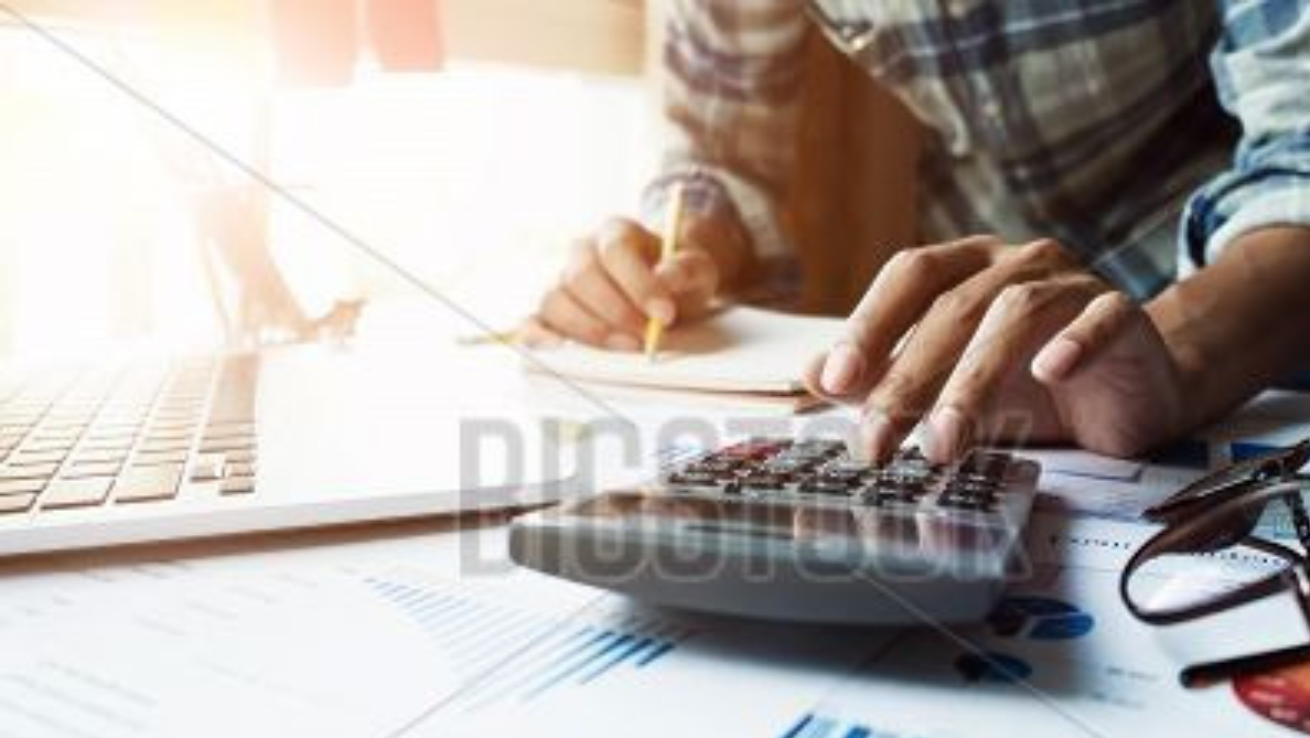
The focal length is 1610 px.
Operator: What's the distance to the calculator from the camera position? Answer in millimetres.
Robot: 421
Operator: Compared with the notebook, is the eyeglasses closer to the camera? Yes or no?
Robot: yes
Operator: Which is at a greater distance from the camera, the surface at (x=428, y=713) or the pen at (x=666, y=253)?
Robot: pen at (x=666, y=253)
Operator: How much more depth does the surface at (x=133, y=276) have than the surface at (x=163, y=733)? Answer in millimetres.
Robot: 416
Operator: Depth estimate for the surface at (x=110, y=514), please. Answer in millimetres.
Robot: 472
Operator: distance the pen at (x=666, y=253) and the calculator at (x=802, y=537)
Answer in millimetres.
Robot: 455
